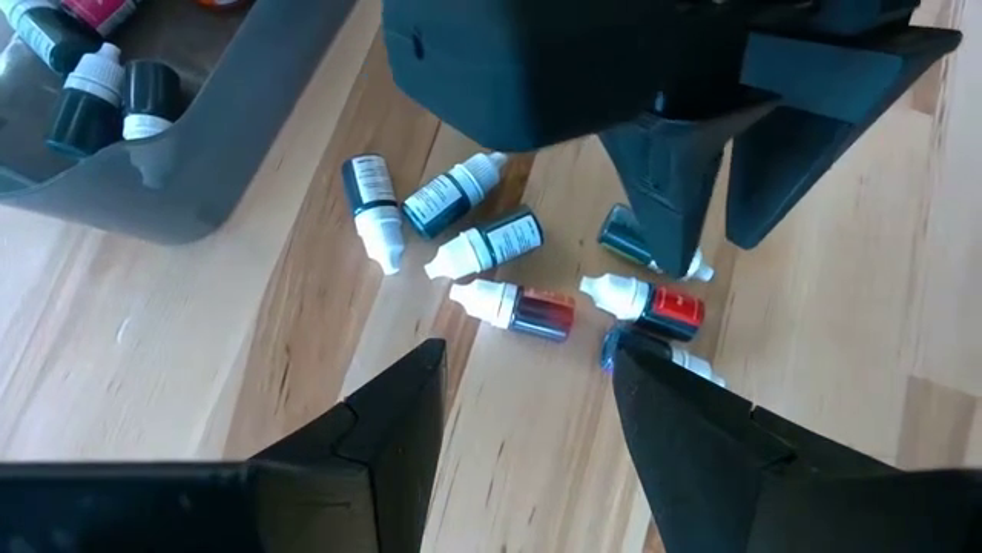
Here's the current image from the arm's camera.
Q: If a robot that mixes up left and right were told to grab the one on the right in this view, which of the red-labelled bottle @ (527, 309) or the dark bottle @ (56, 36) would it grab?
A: the dark bottle
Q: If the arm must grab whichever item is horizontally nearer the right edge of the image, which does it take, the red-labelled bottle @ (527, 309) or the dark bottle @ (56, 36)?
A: the red-labelled bottle
